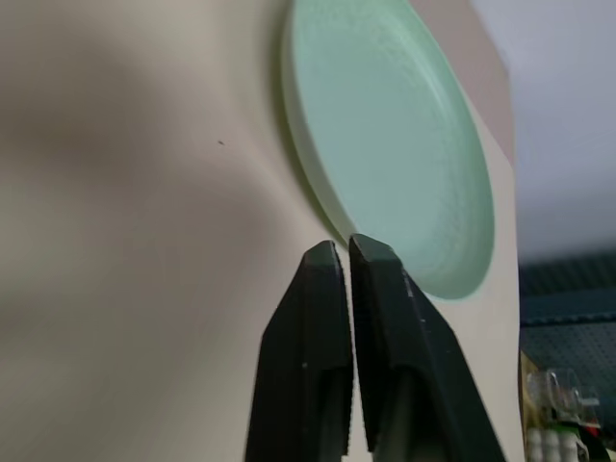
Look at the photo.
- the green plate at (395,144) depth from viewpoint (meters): 0.223
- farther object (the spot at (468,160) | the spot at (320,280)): spot at (468,160)
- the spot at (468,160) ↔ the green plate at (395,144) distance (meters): 0.071
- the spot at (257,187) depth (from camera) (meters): 0.153
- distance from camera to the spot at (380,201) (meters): 0.202
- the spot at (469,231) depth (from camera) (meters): 0.245
